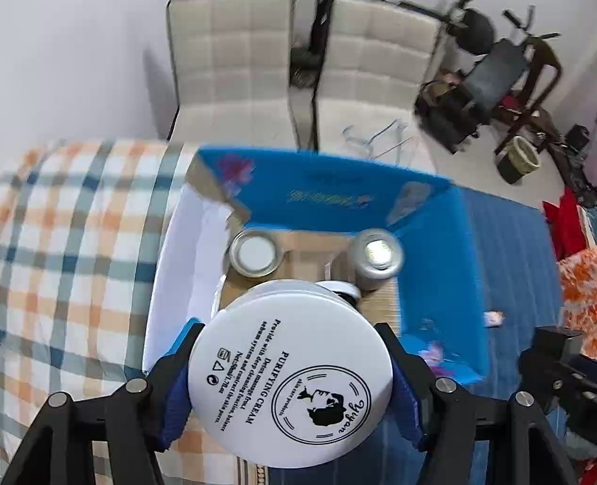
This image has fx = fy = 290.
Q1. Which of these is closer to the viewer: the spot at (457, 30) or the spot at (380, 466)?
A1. the spot at (380, 466)

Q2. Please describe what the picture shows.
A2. A black gripper holds a white jar of purifying cream above an open blue box containing several containers, on a table with checked and blue cloths and chairs behind it.

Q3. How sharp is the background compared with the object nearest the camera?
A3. The background appears softer and blurrier than the object nearest the camera.

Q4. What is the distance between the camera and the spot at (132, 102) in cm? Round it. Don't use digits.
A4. eighty-two centimetres

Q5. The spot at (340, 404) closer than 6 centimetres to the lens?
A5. no

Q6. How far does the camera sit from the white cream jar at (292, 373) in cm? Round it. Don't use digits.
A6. eight centimetres

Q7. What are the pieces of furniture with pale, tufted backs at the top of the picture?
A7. Two chairs

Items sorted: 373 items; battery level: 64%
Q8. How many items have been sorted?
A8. A total of 373 items have been sorted.

